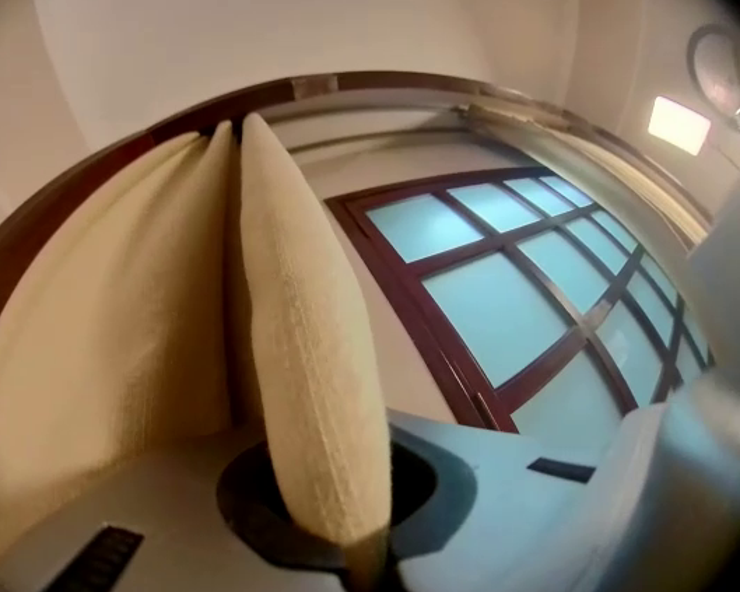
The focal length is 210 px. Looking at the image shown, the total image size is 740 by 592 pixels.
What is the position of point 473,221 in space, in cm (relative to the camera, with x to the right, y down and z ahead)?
(25.4, -17.9, 47.9)

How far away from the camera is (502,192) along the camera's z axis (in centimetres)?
59.0

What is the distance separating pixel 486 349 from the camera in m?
0.29

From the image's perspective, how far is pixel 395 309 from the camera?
0.32 meters

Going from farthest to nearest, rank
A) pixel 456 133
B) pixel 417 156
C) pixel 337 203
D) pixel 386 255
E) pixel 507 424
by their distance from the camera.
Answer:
pixel 456 133
pixel 417 156
pixel 337 203
pixel 386 255
pixel 507 424

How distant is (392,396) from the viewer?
0.24 m

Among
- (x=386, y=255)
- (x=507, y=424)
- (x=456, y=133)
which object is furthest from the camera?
(x=456, y=133)

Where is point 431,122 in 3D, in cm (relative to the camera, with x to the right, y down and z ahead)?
(30.1, -78.7, 79.8)

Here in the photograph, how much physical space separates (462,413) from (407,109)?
1042 mm

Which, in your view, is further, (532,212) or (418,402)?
(532,212)

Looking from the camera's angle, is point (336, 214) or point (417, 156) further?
point (417, 156)

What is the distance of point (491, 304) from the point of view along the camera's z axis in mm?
333

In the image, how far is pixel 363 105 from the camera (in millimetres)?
644

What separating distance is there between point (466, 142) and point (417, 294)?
3.400 ft

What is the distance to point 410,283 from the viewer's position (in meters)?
0.35

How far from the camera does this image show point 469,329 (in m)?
0.31

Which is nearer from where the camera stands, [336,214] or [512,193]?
[336,214]

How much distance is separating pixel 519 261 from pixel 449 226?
0.17 metres

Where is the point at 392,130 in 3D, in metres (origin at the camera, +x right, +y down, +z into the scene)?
(0.113, -0.704, 0.771)

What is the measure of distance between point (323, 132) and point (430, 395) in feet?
2.92

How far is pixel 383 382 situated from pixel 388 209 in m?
0.41

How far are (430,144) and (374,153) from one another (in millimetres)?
289

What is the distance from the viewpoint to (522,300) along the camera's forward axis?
0.34 m
